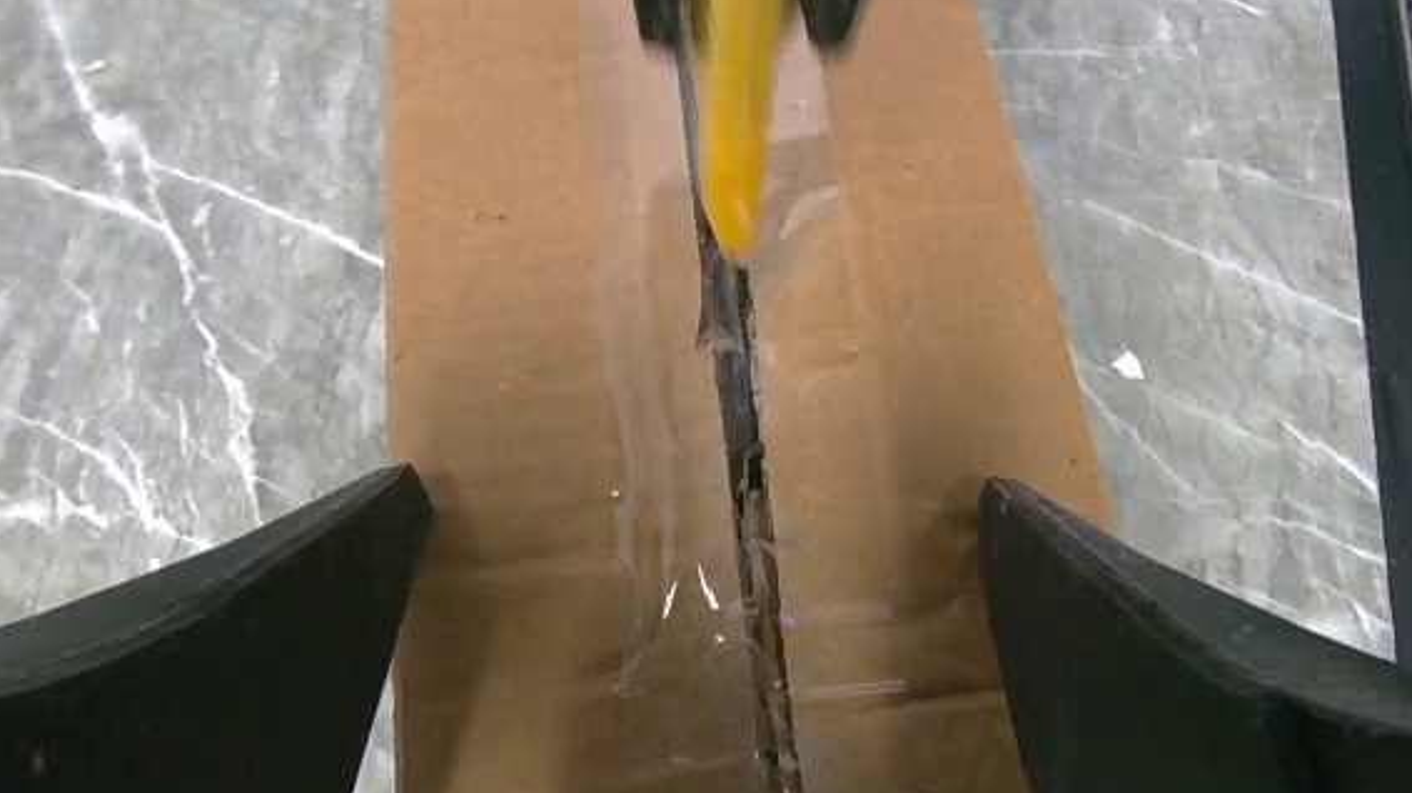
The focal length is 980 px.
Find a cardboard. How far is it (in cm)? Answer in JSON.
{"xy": [592, 741], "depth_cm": 14.1}
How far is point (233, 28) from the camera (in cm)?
36.5
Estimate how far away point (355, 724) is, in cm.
12.7
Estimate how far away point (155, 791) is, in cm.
8.4
